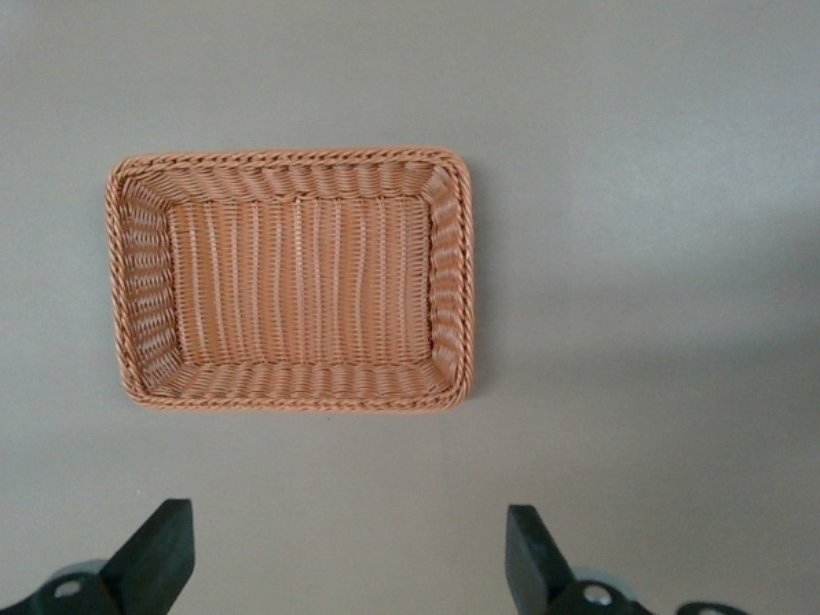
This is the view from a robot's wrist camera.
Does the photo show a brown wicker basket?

yes

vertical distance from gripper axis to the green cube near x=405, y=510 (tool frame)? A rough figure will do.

green cube not found

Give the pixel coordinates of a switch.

switch not found

